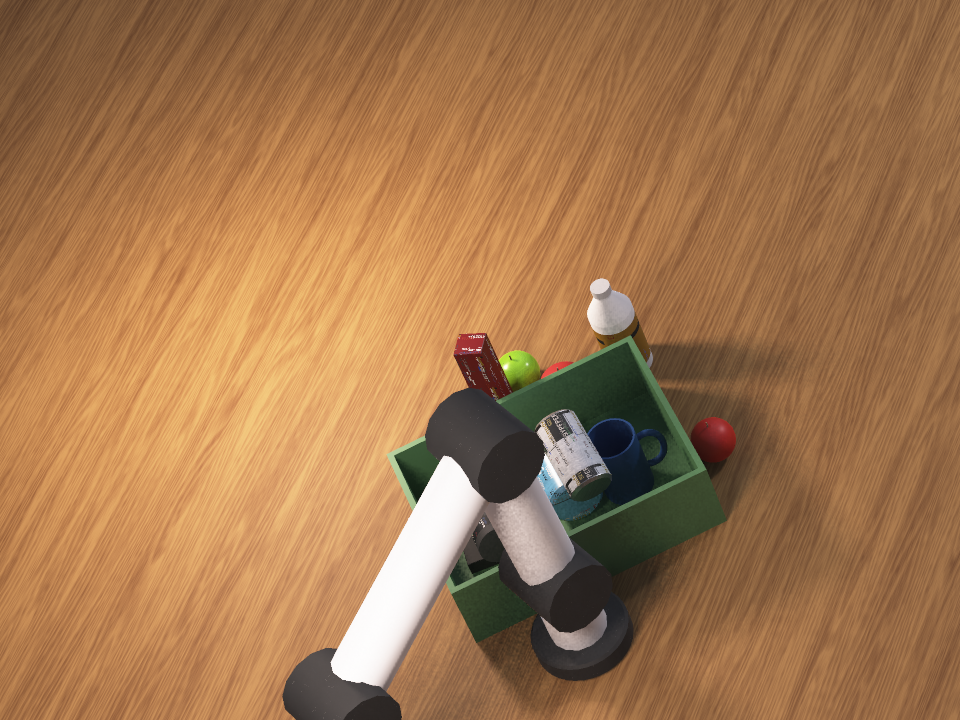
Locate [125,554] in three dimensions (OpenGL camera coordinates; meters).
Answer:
(-0.542, -0.297, -5.068)

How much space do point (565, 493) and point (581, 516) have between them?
2.40 inches

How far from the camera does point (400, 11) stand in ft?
18.698

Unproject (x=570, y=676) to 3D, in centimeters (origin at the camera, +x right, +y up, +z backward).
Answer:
(12.7, -44.3, -464.2)

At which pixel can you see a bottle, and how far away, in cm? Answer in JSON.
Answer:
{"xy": [615, 318], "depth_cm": 489.8}

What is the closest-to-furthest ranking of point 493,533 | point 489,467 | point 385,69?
point 489,467
point 493,533
point 385,69

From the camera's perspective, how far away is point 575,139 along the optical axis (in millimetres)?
5363

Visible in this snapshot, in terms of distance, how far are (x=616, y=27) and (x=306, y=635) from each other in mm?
1253

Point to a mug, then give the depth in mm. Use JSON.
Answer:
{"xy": [625, 458], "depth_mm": 4757}

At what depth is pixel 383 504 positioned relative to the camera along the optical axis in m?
4.976

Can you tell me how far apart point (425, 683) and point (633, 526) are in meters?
0.373

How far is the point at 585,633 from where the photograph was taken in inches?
181.82

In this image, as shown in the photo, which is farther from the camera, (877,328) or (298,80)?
(298,80)

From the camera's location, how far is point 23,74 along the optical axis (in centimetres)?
589.7

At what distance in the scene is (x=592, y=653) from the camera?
4.630m

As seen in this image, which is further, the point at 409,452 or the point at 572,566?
the point at 409,452

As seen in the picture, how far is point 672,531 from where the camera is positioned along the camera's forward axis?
4.733 meters

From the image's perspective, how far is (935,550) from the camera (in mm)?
4611

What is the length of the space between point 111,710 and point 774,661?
3.281ft
